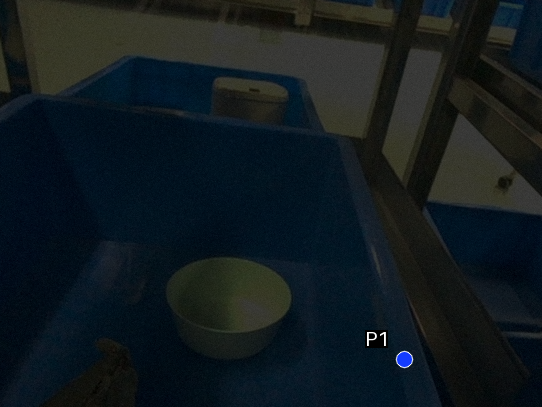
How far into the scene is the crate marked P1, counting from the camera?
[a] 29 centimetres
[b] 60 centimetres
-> [a]
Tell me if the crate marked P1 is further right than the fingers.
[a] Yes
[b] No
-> [a]
